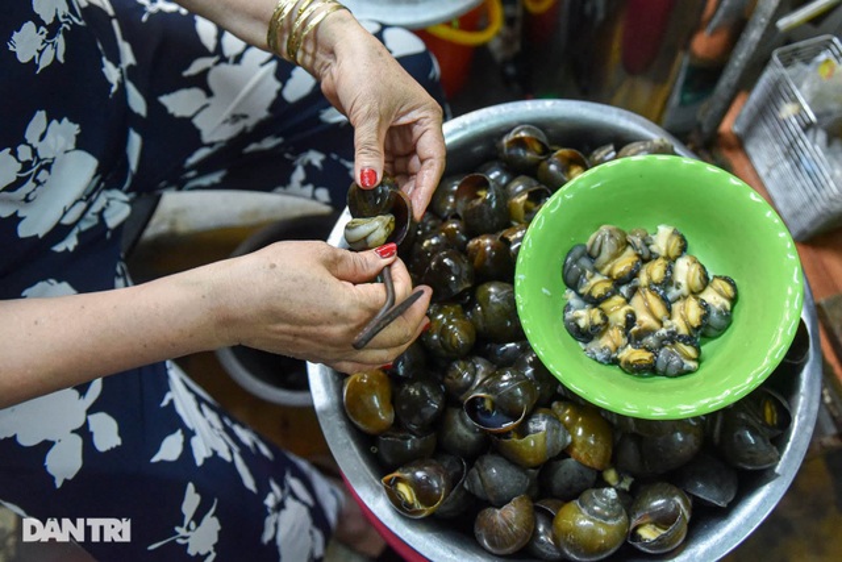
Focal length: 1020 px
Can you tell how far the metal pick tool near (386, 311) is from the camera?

About 63.7 centimetres.

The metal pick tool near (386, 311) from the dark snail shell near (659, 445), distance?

About 20.7 centimetres.

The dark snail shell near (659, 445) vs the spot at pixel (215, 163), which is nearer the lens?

The dark snail shell near (659, 445).

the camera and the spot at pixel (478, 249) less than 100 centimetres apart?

Yes.

